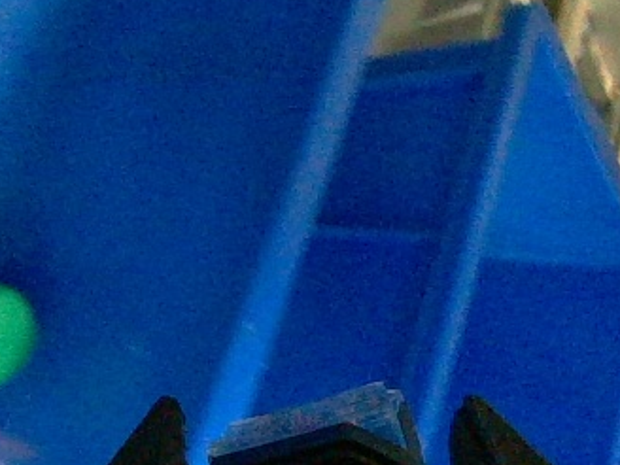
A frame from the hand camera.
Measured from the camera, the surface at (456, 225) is 394 millimetres away.
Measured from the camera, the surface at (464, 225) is 391 millimetres away.
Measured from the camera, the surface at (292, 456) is 94 millimetres away.
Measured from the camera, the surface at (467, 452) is 89 millimetres away.
